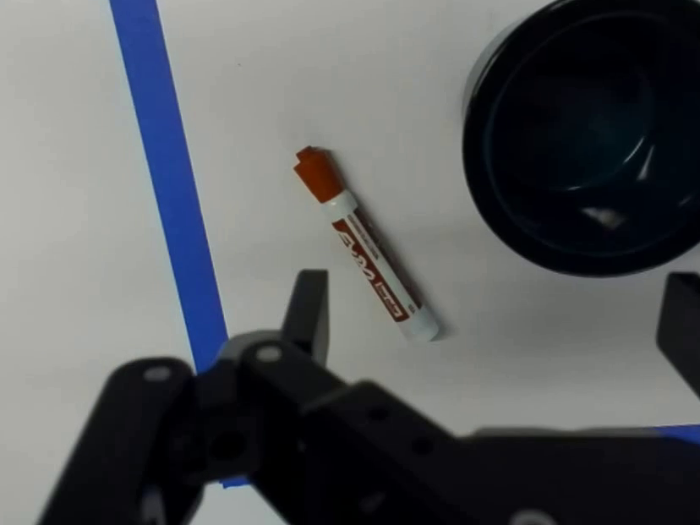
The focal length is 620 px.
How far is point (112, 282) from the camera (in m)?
0.352
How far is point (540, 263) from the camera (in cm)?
23.9
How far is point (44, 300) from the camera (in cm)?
36.0
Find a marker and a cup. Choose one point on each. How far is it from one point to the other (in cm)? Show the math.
Marker: pixel (317, 171), depth ≈ 30.8 cm
Cup: pixel (626, 120), depth ≈ 28.7 cm
Gap in the image plane ≈ 14.6 cm
Depth gap = 30.8 - 28.7 = 2.1 cm
Total distance = sqrt(gap in the image plane^2 + depth gap^2) = sqrt(14.6^2 + 2.1^2) = 14.8 cm
